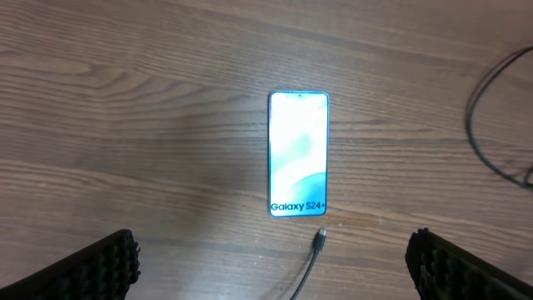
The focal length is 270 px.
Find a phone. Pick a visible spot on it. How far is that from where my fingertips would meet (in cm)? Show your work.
Where the fingertips would meet: pixel (264, 246), depth ≈ 9.5 cm
Phone: pixel (298, 107), depth ≈ 33.5 cm
Forward = object depth - fingertip depth = 33.5 - 9.5 = 24.0 cm
Right of the fingertips ≈ 4.0 cm
Down from the fingertips ≈ -8.6 cm
Distance = √(forward² + right² + down²) = √(24.0² + 4.0² + (-8.6)²) = 25.8 cm
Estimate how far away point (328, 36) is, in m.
0.342
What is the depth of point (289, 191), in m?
0.343
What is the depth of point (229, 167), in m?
0.339
